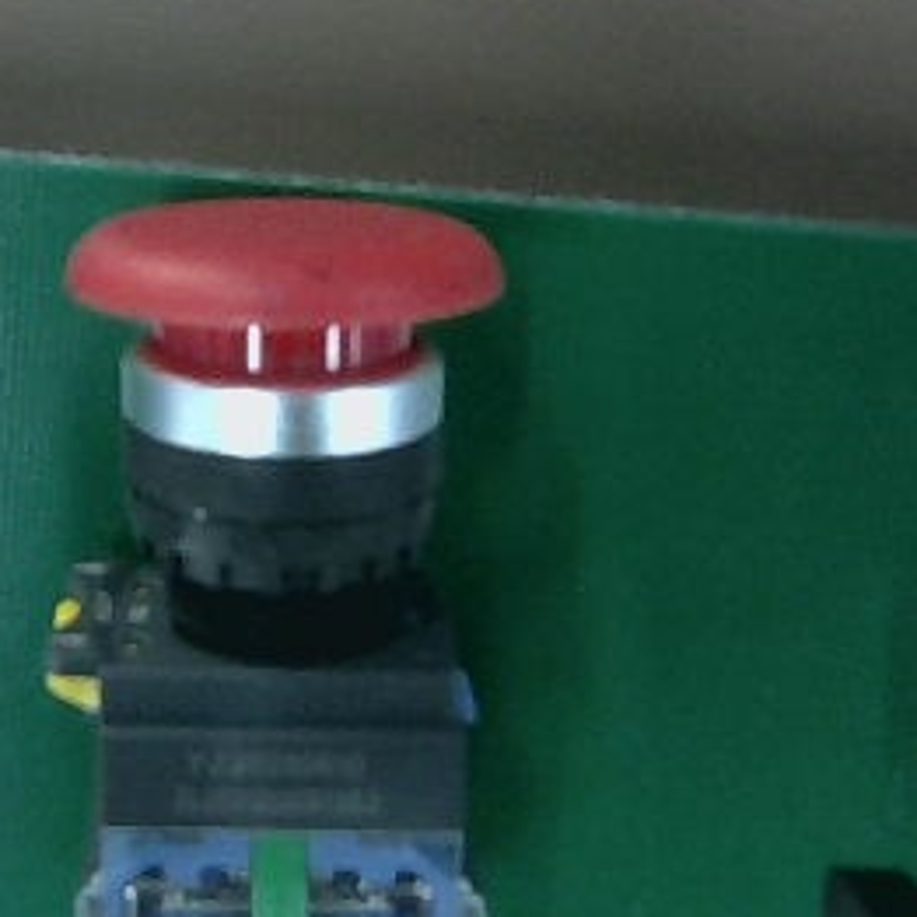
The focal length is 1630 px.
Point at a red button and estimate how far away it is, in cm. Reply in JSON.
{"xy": [253, 288], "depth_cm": 14.9}
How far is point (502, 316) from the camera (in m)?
0.171
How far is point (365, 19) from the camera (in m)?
0.237
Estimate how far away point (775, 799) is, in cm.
17.5
